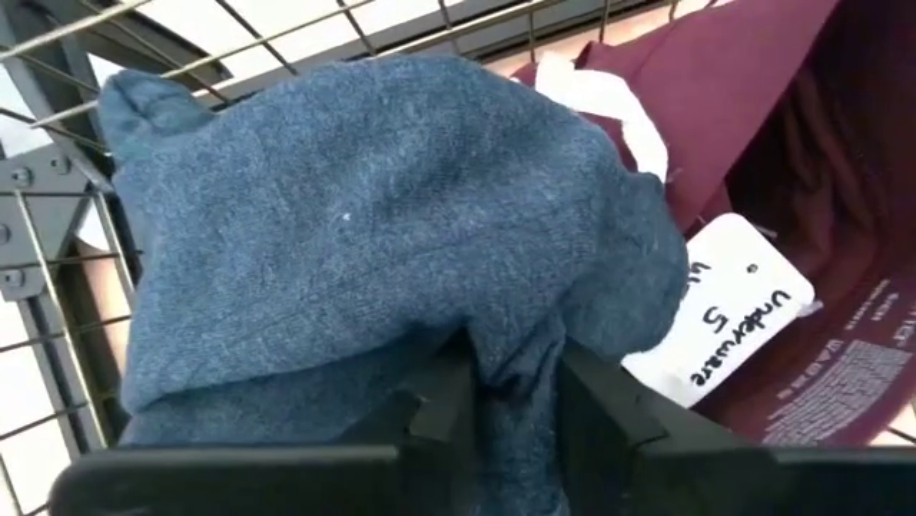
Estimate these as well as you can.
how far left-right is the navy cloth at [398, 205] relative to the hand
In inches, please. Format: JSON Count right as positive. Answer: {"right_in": -0.8}
